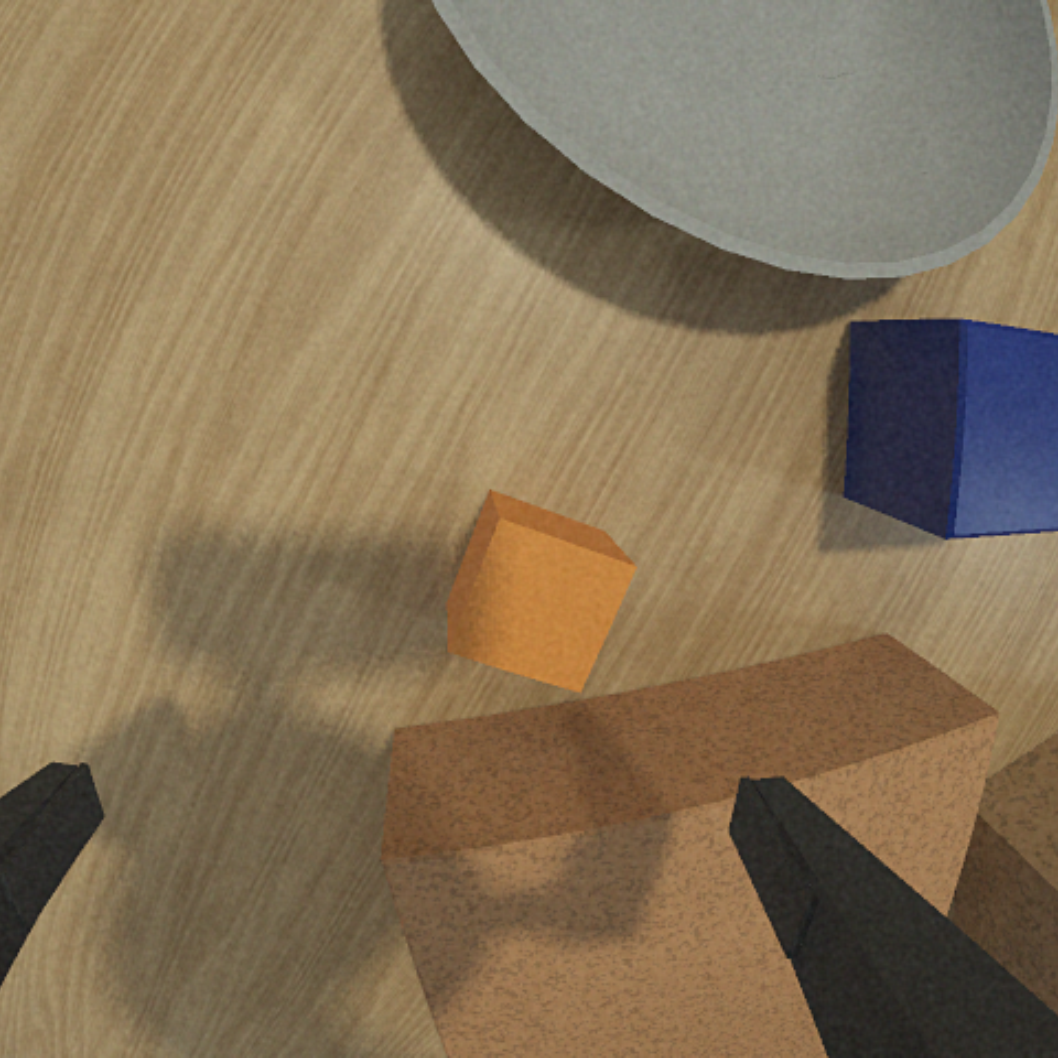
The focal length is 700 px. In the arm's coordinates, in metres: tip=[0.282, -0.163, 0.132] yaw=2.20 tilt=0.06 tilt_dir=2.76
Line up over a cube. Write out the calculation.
Cube: pixel (536, 594)
Where the gripper would land: (417, 618)
Gap right in the picture ≈ 0.023 m
Gap up in the picture ≈ 0.016 m
Picture right, in the arm's axes = (cos(yaw), sin(yaw)) = (cos(2.20), sin(2.20)) = (-0.589, 0.808)
Picture up, in the arm's axes = (-sin(yaw), cos(yaw)) = (-0.808, -0.589)
Move = gap right · picture right + gap up · picture up = 0.023 · (-0.589, 0.808) + 0.016 · (-0.808, -0.589) = (-0.026, 0.009) m
Goal = tip + move = (0.282, -0.163) + (-0.026, 0.009) = (0.256, -0.154) m
Distance to move = √((-0.026)² + 0.009²) = 0.028 m
Already lined up (within 0.02 m)? 0.028 ≥ 0.02, so no
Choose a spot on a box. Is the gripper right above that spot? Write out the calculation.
Box: pixel (631, 862)
Where the gripper would land: (417, 618)
Gap right in the picture ≈ 0.041 m
Gap up in the picture ≈ -0.031 m
Picture right, in the arm's axes = (cos(yaw), sin(yaw)) = (cos(2.20), sin(2.20)) = (-0.589, 0.808)
Picture up, in the arm's axes = (-sin(yaw), cos(yaw)) = (-0.808, -0.589)
Move = gap right · picture right + gap up · picture up = 0.041 · (-0.589, 0.808) + (-0.031) · (-0.808, -0.589) = (0.001, 0.051) m
Goal = tip + move = (0.282, -0.163) + (0.001, 0.051) = (0.283, -0.112) m
Distance to move = √(0.001² + 0.051²) = 0.051 m
Lined up (within 0.02 m)? 0.051 ≥ 0.02, so no
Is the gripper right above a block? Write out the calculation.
Block: pixel (966, 426)
Where the gripper would land: (417, 618)
Gap right in the picture ≈ 0.104 m
Gap up in the picture ≈ 0.051 m
Picture right, in the arm's axes = (cos(yaw), sin(yaw)) = (cos(2.20), sin(2.20)) = (-0.589, 0.808)
Picture up, in the arm's axes = (-sin(yaw), cos(yaw)) = (-0.808, -0.589)
Move = gap right · picture right + gap up · picture up = 0.104 · (-0.589, 0.808) + 0.051 · (-0.808, -0.589) = (-0.102, 0.054) m
Goal = tip + move = (0.282, -0.163) + (-0.102, 0.054) = (0.180, -0.109) m
Distance to move = √((-0.102)² + 0.054²) = 0.115 m
Lined up (within 0.02 m)? 0.115 ≥ 0.02, so no
